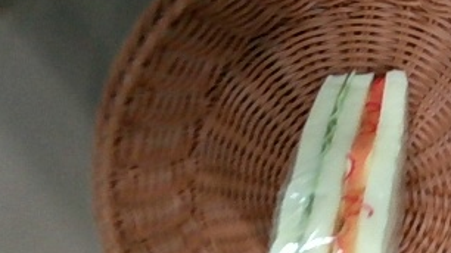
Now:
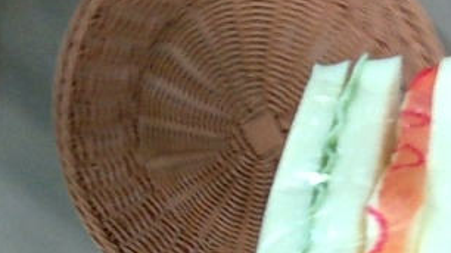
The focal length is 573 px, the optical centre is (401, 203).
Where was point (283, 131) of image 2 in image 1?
hidden
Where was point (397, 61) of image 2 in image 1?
moved
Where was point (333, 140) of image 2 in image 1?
moved
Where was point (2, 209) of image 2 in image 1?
out of view
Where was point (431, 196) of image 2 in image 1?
moved
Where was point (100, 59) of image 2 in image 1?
[188, 41]
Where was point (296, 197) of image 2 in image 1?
moved
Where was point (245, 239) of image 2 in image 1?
out of view
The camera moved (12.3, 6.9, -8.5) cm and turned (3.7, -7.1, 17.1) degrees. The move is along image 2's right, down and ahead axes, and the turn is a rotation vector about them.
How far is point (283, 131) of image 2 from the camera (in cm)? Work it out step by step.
Match in image 1: hidden, so can't triangulate
Depth ~ 43.7 cm
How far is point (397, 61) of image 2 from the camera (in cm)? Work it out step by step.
Match in image 1: it moved, so can't triangulate
Depth ~ 16.9 cm
